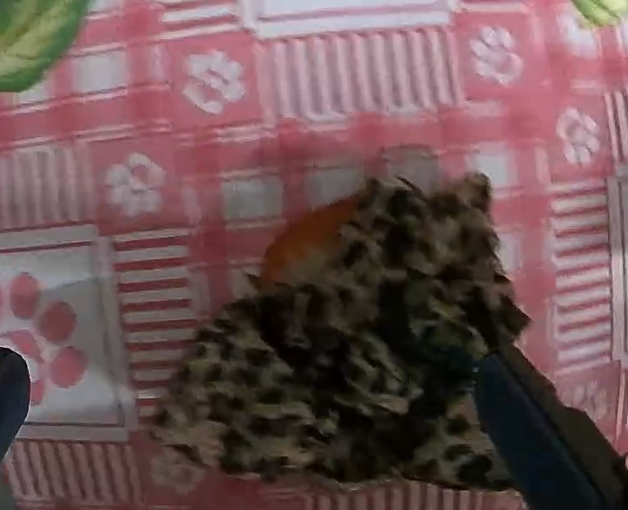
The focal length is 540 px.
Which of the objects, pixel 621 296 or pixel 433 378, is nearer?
pixel 433 378

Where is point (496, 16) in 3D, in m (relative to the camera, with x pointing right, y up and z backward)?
(0.068, 0.084, -0.172)

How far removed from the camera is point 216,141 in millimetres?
170

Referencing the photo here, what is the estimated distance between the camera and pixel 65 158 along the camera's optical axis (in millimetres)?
166

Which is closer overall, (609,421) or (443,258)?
(443,258)

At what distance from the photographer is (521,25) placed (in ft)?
0.57

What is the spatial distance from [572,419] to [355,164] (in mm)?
113

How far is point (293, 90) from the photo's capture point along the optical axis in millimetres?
170

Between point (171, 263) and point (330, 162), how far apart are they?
2.45 inches

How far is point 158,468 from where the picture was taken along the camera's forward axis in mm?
181

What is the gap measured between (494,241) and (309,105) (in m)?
0.08

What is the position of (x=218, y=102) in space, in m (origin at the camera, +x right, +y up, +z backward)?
(-0.031, 0.050, -0.168)

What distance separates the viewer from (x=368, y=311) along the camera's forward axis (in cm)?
16.6

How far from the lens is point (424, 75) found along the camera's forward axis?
0.566 feet

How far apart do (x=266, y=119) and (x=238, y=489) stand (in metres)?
0.13

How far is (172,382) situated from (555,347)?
0.14 metres

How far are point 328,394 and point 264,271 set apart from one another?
4.5cm

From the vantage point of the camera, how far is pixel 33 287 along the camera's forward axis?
0.17 meters

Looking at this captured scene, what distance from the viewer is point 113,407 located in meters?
0.18

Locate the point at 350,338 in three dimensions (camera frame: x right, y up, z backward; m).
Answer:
(0.012, -0.026, -0.166)

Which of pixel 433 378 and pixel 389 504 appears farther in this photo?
pixel 389 504
